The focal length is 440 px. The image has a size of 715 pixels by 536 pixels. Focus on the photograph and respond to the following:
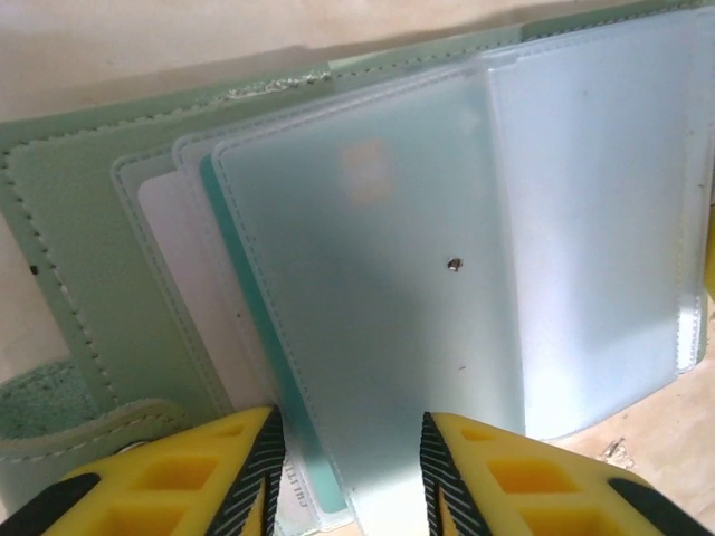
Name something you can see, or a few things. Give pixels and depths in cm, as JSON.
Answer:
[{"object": "credit card", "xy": [255, 285], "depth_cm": 8.2}]

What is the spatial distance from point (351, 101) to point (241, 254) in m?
0.034

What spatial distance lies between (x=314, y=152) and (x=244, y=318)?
0.034m

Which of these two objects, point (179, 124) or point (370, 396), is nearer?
point (179, 124)

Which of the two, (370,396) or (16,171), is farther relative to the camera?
(370,396)

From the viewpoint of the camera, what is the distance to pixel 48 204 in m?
0.073

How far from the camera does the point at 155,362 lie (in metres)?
0.082

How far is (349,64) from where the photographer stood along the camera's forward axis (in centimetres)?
8.4

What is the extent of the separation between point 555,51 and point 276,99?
0.056 m

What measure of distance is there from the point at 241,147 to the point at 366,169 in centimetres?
2.3

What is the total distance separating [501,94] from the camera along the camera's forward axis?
85mm

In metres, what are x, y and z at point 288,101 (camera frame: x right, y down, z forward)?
(-0.011, -0.031, 0.079)

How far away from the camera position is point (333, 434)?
0.317ft

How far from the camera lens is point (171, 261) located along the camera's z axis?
0.255 ft

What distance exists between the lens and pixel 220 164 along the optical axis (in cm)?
7.5

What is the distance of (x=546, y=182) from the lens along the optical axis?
94 millimetres

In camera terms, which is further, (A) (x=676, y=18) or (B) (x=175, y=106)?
(A) (x=676, y=18)

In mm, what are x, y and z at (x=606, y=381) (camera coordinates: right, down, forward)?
(70, 30, 120)
